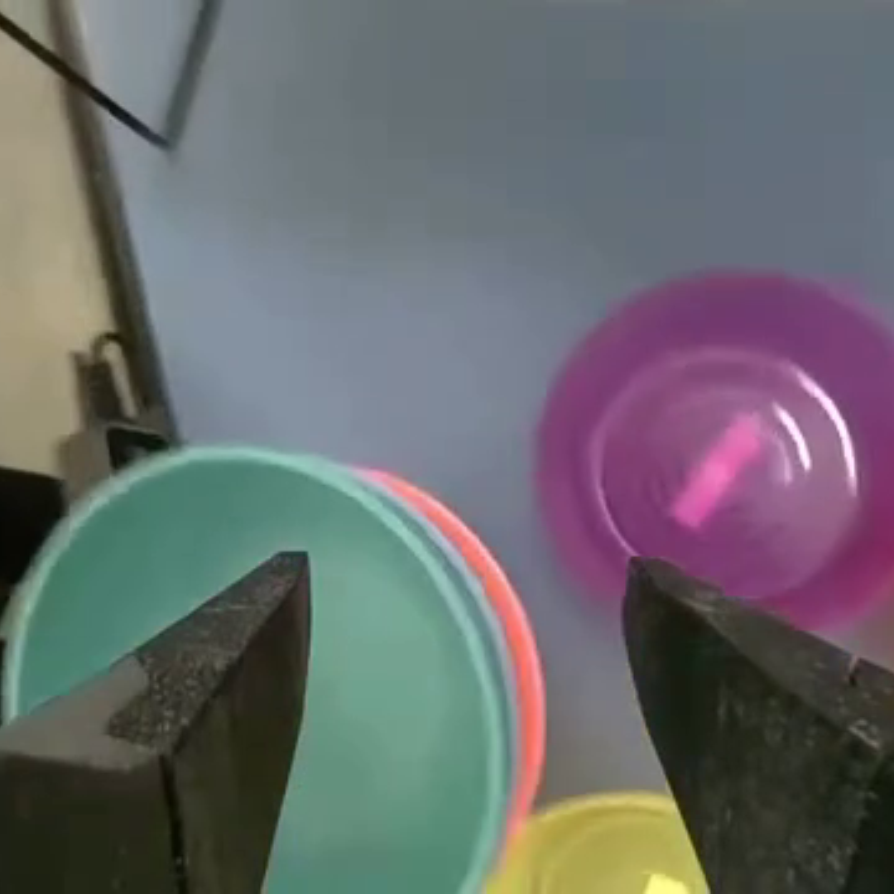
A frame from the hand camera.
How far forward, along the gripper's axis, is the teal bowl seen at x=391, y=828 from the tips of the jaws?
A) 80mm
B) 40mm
A
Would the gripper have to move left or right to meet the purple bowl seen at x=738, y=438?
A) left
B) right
B
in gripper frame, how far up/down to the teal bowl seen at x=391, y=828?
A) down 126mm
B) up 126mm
A
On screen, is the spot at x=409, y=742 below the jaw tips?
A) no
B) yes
B
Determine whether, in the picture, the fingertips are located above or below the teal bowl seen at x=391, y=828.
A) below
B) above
B
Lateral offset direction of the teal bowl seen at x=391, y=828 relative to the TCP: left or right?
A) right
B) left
B
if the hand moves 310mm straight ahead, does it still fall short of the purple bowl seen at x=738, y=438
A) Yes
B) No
B
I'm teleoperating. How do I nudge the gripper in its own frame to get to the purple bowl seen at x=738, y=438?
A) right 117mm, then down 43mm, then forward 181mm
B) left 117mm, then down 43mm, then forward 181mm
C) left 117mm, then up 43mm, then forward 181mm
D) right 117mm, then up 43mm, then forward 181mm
A
